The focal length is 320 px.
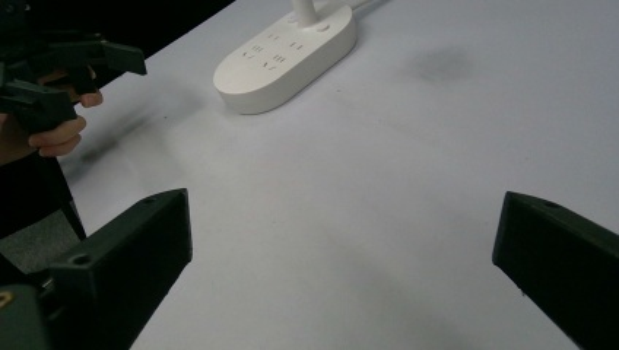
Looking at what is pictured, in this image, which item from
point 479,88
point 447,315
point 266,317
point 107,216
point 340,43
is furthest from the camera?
point 340,43

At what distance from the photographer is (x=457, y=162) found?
0.755 ft

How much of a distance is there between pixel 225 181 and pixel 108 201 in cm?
13.4

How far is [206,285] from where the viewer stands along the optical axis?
231 mm

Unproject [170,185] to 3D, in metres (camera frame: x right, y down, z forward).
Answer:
(-0.135, 0.011, 0.309)

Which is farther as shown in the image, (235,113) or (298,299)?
(235,113)

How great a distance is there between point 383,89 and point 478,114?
3.48 inches

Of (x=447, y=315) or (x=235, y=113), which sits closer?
(x=447, y=315)

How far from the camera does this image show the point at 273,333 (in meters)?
0.196

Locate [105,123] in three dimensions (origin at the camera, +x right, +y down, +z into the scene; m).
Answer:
(-0.274, -0.070, 0.425)

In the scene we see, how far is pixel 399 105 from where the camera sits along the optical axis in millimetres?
284

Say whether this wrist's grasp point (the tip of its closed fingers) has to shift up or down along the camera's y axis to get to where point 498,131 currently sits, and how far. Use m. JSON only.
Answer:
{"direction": "up", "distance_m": 0.039}

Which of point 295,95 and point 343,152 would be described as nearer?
point 343,152

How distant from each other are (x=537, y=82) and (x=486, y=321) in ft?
0.644

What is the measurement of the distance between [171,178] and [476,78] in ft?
0.981

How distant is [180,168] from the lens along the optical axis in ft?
1.051

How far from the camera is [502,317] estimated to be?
166 millimetres

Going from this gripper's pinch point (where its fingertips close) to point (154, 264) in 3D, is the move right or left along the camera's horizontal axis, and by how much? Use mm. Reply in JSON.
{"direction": "left", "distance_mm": 46}

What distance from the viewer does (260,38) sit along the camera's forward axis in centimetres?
37.5

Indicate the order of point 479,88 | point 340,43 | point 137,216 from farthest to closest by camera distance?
point 340,43
point 479,88
point 137,216

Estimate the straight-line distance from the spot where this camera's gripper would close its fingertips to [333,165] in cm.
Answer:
15.2

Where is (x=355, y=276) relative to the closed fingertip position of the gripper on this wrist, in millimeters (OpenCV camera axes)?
(21, 59, 90)

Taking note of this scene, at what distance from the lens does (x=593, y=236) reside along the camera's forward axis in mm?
65

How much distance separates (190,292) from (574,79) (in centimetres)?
33.3

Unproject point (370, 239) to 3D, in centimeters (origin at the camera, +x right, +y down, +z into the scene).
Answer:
(4.1, 4.4, 21.5)

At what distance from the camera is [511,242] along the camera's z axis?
3.32 inches

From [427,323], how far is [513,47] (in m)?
0.256
